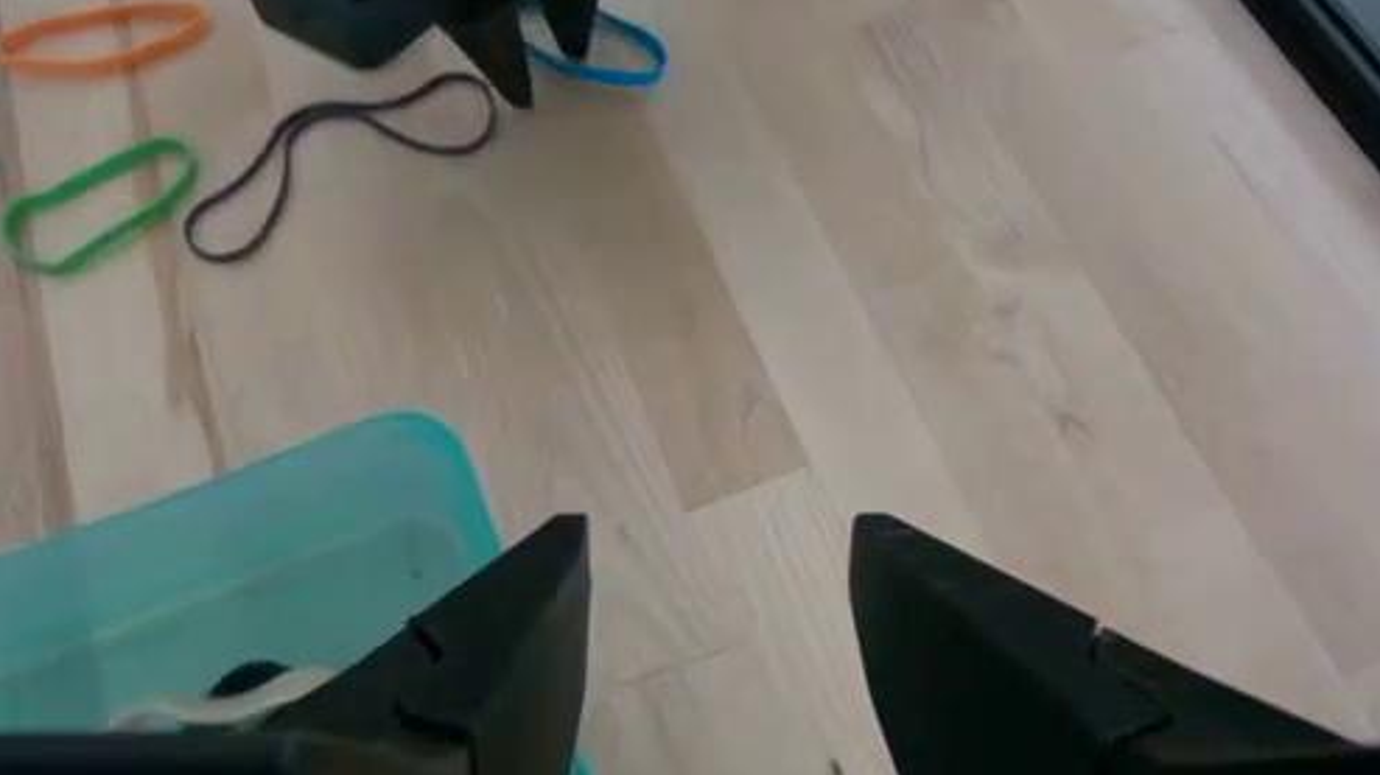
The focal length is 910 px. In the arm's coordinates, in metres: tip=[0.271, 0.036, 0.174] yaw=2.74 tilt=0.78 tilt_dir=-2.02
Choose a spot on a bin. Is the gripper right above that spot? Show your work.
Bin: pixel (93, 583)
Where the gripper would land: (635, 699)
Error right in the image: about -0.156 m
Error up in the image: about 0.026 m
Image right, in the arm's axes = (cos(yaw), sin(yaw)) = (cos(2.74), sin(2.74)) = (-0.920, 0.391)
Image up, in the arm's axes = (-sin(yaw), cos(yaw)) = (-0.391, -0.920)
Move = error right * image right + error up * image up = -0.156 * (-0.920, 0.391) + 0.026 * (-0.391, -0.920) = (0.133, -0.085) m
Goal = tip + move = (0.271, 0.036) + (0.133, -0.085) = (0.404, -0.049) m
Length of the move = sqrt(0.133^2 + (-0.085)^2) = 0.158 m
Lined up (within 0.02 m)? 0.158 >= 0.02, so no
